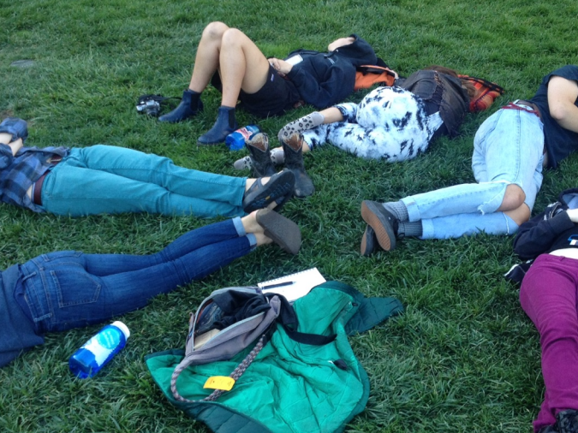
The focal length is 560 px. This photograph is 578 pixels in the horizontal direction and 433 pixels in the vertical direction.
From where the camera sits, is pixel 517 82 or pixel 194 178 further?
pixel 517 82

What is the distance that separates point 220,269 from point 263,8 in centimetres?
524

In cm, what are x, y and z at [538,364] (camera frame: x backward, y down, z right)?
(-309, 82, 139)

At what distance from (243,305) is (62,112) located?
3542 mm

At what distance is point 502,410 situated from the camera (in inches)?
112

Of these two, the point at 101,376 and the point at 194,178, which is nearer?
the point at 101,376

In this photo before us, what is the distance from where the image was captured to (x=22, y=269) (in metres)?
3.26

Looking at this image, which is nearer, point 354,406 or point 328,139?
point 354,406

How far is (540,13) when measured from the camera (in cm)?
727

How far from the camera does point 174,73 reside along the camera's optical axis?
6397 millimetres

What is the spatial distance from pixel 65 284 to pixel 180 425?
1.07 m

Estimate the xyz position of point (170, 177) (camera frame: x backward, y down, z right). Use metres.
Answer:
(-4.23, -0.29, -0.89)

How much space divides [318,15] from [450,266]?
15.7 feet

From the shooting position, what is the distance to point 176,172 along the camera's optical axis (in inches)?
167

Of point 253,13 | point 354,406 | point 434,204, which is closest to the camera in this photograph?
point 354,406

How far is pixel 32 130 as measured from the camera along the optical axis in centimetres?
543

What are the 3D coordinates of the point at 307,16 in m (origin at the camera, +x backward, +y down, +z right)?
(-7.43, -2.64, 0.25)

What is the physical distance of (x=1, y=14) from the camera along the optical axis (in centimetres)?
814

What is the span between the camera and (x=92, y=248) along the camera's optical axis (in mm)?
3987

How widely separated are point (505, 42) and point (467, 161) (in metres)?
2.51

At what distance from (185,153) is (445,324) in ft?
9.10

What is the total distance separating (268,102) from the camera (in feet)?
17.7

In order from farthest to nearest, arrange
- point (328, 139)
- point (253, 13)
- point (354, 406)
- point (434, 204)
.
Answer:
point (253, 13) → point (328, 139) → point (434, 204) → point (354, 406)
